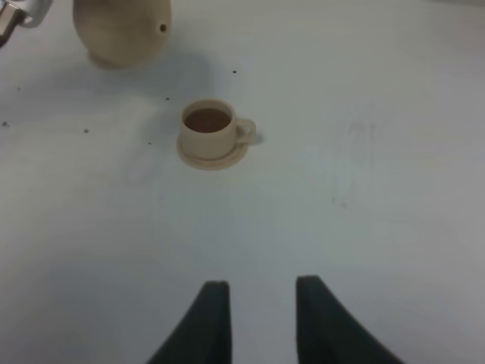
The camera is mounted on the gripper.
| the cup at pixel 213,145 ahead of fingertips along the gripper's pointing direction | 32.2cm. |
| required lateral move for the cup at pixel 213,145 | Left. |
